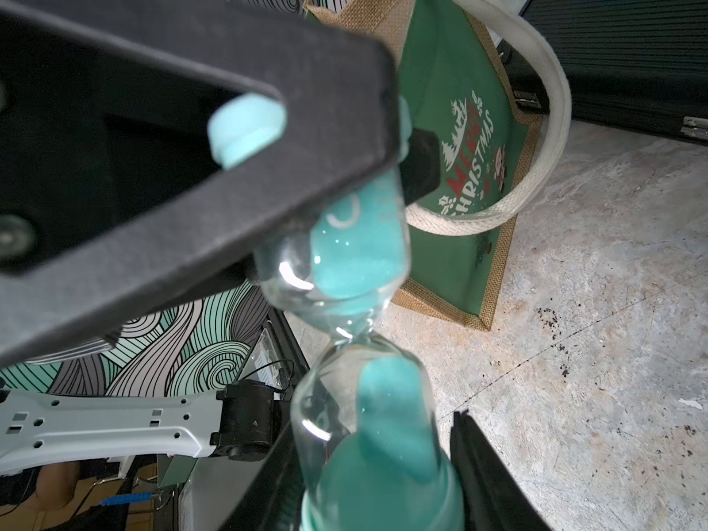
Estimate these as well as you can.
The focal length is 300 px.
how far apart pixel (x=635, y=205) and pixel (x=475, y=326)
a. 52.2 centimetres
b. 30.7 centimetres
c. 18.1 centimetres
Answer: c.
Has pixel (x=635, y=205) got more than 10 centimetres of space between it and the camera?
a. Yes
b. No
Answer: a.
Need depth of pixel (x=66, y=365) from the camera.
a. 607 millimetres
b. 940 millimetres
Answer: a.
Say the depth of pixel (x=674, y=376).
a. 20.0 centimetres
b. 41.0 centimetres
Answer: a.
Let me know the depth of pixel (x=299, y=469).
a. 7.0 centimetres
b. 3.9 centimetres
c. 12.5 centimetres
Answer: a.
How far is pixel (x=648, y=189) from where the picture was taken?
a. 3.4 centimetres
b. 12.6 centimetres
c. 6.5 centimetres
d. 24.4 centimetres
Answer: d.
